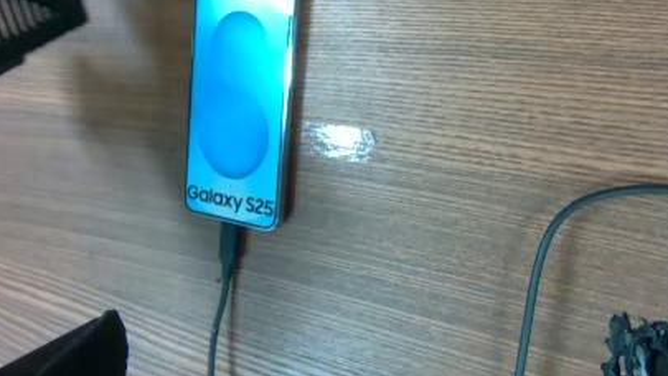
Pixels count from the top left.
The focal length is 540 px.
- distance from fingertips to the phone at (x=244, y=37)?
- ~23.8 cm
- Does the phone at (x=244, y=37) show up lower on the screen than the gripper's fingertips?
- no
